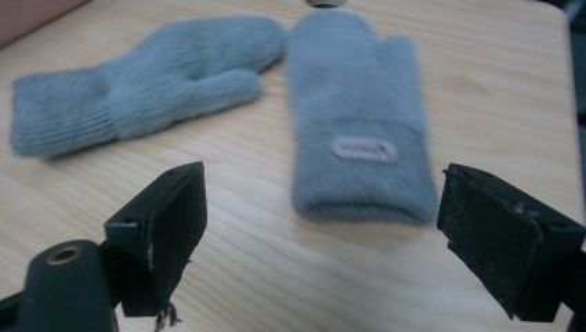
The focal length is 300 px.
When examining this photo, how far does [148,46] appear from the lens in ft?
0.81

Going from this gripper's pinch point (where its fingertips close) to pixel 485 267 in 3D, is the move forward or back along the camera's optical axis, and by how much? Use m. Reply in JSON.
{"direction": "back", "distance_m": 0.036}

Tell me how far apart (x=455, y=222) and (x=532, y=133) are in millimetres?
199

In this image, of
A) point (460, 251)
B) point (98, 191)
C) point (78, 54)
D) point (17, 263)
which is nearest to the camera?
point (460, 251)

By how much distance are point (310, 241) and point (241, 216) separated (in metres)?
0.05

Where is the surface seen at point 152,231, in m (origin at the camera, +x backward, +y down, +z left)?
(-0.064, 0.014, 0.030)

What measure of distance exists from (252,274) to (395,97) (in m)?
0.15

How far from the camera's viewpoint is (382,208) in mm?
172

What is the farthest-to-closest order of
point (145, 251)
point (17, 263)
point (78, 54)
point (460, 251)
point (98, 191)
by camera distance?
point (78, 54) → point (98, 191) → point (17, 263) → point (460, 251) → point (145, 251)

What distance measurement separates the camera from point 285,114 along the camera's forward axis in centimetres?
24.1

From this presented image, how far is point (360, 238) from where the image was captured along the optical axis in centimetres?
17.8

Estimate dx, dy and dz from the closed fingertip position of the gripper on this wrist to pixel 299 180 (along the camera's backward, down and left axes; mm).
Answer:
(-62, 0, 5)

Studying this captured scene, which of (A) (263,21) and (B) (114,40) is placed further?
(B) (114,40)

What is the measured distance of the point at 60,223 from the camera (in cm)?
18.5

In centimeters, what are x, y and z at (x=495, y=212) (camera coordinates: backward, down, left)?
(-7.2, 1.1, -4.9)

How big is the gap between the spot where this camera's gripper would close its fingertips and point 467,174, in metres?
0.05

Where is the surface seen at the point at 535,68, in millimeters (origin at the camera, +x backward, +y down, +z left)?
(-273, -90, -224)

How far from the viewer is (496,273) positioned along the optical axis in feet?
0.24

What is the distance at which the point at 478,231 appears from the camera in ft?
0.26

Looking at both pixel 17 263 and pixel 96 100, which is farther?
pixel 96 100

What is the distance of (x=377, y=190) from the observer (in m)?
0.16

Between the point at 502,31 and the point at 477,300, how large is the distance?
0.957ft

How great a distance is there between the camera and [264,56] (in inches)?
10.27

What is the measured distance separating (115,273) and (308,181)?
0.382 ft

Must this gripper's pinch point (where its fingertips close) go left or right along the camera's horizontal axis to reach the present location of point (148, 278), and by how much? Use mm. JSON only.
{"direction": "left", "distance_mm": 40}

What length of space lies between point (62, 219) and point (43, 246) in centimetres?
1.8

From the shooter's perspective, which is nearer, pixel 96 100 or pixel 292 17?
pixel 96 100
